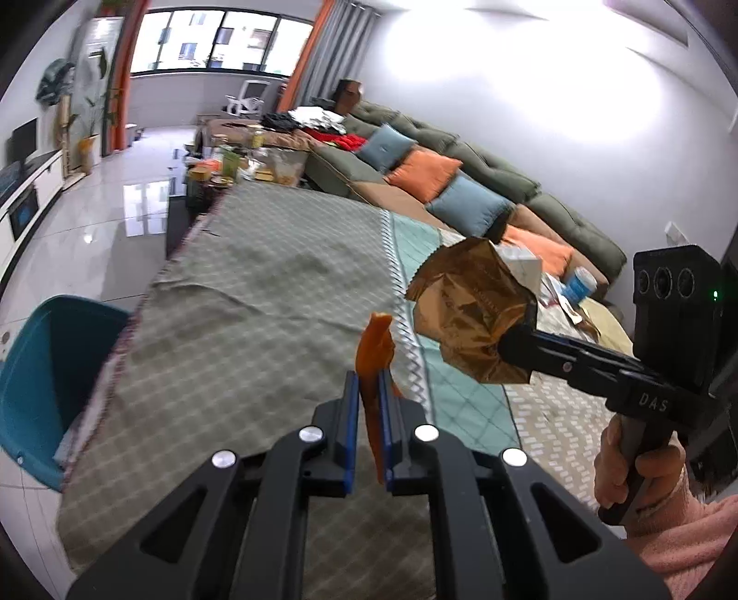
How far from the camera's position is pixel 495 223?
4.996 ft

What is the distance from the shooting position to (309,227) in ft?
1.015

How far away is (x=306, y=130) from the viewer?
2.320 metres

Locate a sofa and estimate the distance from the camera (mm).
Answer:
[500,176], 1535 mm

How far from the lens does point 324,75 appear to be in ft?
8.710

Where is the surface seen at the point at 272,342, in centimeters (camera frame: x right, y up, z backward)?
(-6.5, -2.3, -18.1)

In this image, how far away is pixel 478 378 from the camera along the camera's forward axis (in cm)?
15.6

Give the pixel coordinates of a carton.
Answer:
(524, 266)

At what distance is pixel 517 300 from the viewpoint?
0.140 metres

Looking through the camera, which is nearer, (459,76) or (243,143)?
(243,143)

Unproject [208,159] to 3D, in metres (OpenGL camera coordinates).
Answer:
(-0.747, 0.681, -1.020)

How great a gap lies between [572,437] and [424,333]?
0.718 feet

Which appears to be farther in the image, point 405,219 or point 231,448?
point 405,219

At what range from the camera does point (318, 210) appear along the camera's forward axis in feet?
1.126

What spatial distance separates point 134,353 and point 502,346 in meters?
0.219

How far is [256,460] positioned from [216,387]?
0.092 meters

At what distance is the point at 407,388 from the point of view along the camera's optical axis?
198 mm

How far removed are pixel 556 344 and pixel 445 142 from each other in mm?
2209

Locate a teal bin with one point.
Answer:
(42,379)

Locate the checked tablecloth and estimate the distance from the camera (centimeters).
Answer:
[258, 286], 21.4 centimeters

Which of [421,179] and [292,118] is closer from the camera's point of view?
[421,179]

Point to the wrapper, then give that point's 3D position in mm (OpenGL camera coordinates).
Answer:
[471, 314], at (56, -4, -152)
